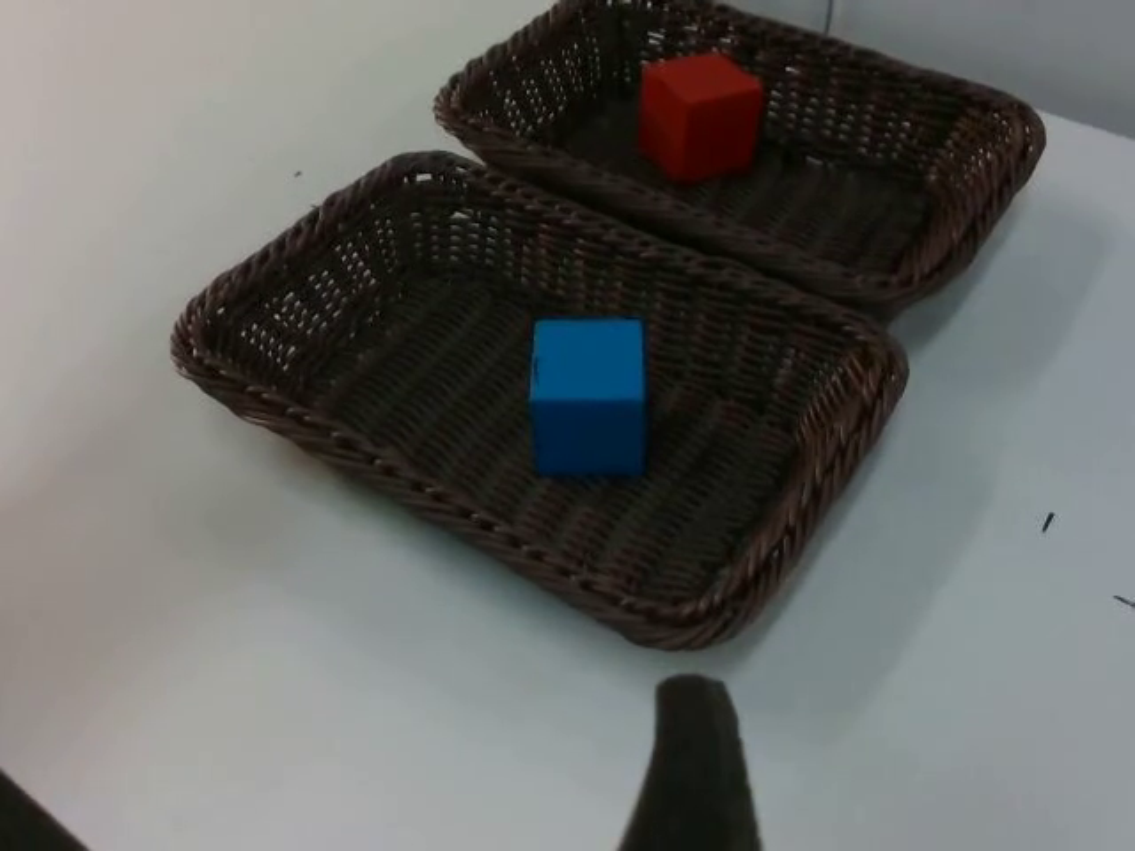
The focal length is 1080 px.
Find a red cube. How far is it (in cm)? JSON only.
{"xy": [699, 107], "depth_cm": 58.4}
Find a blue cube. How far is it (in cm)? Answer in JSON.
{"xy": [589, 362], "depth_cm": 46.6}
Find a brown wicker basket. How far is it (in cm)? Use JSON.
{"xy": [367, 337], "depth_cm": 55.1}
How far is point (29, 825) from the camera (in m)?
0.39
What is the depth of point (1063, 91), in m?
0.71
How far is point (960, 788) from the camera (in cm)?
39.9
